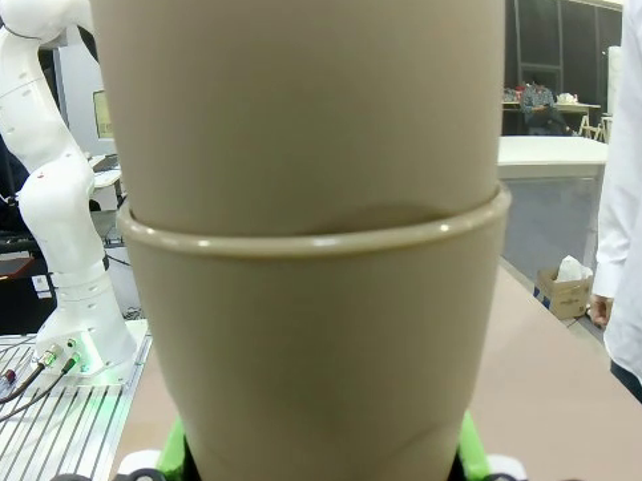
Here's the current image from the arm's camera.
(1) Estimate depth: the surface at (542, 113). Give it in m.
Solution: 5.66 m
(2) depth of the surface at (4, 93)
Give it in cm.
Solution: 63 cm
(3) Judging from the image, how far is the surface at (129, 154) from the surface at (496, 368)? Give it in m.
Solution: 0.58 m
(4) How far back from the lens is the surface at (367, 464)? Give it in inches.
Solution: 3 in
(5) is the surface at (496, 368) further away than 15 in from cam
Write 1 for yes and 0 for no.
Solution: 1
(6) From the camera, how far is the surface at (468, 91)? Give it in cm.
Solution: 6 cm
